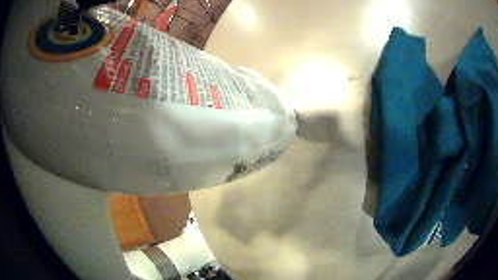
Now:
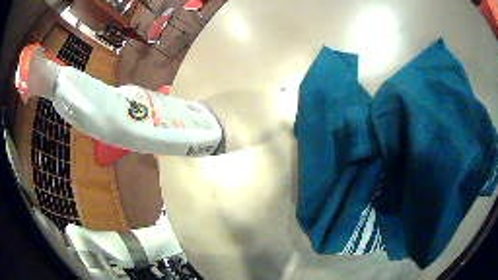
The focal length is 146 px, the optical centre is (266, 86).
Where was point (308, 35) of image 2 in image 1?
[366, 13]
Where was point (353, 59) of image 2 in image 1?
[421, 43]
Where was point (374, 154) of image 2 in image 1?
[460, 148]
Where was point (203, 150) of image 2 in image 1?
[256, 164]
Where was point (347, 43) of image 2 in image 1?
[408, 24]
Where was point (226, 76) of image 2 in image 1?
[268, 63]
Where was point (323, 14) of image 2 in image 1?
out of view
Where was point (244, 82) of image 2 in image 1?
[295, 70]
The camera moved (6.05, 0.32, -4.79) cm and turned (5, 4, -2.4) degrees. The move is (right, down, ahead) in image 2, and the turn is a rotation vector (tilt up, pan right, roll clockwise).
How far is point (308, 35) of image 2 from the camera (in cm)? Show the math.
Same point in image 1: (366, 13)
Lens distortion: too large to triangulate
Depth: about 22.7 cm
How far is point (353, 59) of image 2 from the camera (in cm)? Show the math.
Same point in image 1: (421, 43)
Lens distortion: too large to triangulate
Depth: about 17.9 cm
